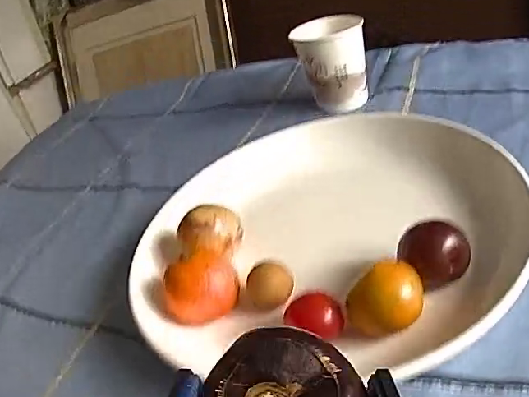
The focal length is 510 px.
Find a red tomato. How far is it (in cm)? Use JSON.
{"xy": [312, 312], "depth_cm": 25.3}
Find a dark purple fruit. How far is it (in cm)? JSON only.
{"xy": [435, 249], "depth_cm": 25.4}
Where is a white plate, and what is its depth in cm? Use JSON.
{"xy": [325, 197], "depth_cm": 37.4}
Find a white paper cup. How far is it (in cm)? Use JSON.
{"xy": [330, 45], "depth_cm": 44.0}
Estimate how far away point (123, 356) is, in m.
0.310
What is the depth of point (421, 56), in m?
0.521
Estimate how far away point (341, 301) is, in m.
0.294
